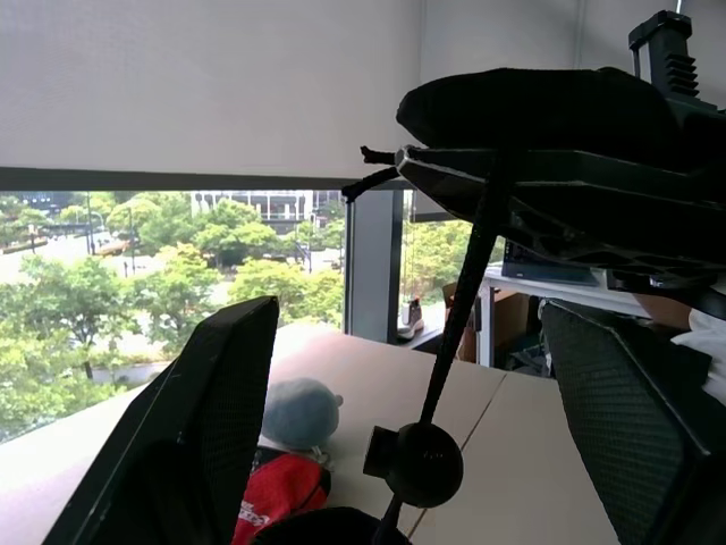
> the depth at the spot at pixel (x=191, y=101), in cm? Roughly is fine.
55 centimeters or so.
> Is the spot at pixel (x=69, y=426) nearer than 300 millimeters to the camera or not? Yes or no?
No.
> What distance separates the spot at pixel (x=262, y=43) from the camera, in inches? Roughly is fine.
I'd say 24 inches.
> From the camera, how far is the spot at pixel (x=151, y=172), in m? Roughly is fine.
Close to 0.50 meters.
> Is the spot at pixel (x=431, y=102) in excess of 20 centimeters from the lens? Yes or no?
No.
